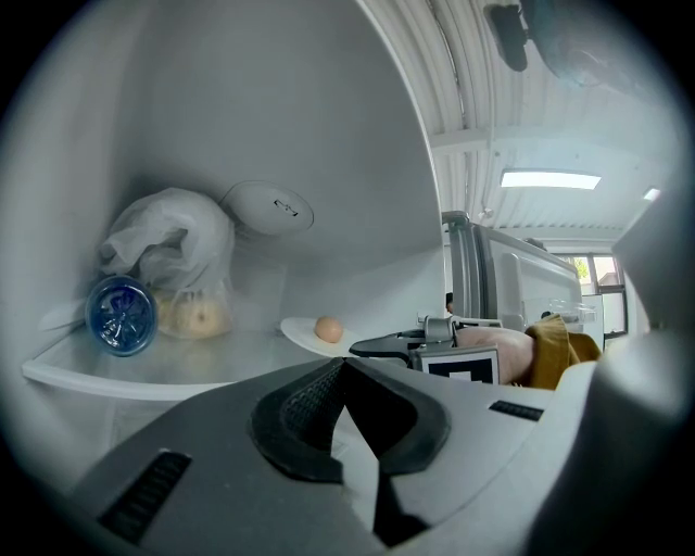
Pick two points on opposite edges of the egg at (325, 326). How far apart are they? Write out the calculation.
Physical span ≈ 4.5 cm
Endpoints: (316, 322), (341, 335)
Span in pixels = √((341 - 316)² + (335 - 322)²) = 28 px
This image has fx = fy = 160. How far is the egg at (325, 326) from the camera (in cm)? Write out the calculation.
Depth = focal length · physical span / span in pixels = 160 · 4.5 / 28 = 25.7 cm
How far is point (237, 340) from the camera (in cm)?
34.6
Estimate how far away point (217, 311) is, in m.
0.23
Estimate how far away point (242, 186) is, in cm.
16.0
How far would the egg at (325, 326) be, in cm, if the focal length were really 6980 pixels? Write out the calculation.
Depth = focal length · physical span / span in pixels = 6980 · 4.5 / 28 = 1121.8 cm
